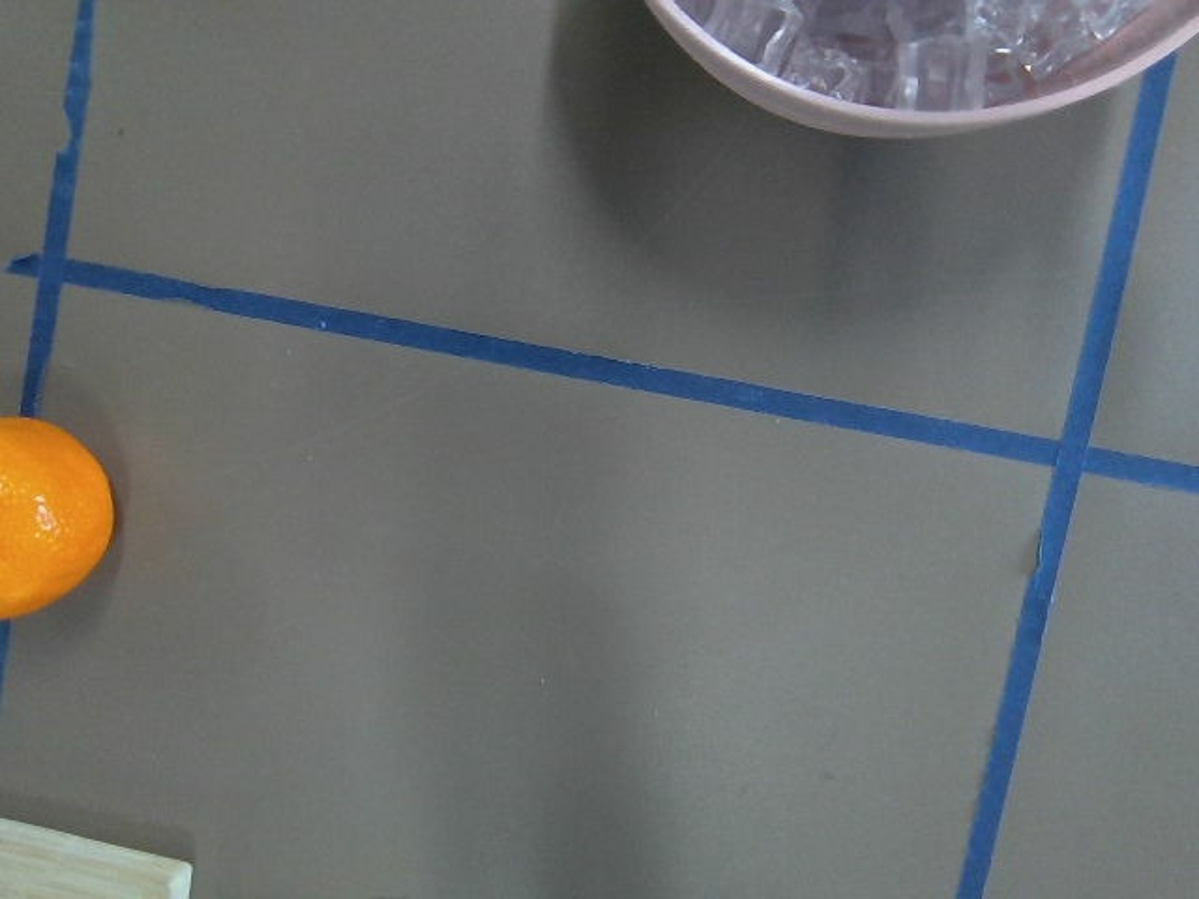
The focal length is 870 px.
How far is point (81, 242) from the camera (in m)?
0.342
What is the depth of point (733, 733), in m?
0.337
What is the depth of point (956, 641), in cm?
32.9
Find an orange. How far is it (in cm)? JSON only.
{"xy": [57, 497], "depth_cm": 31.0}
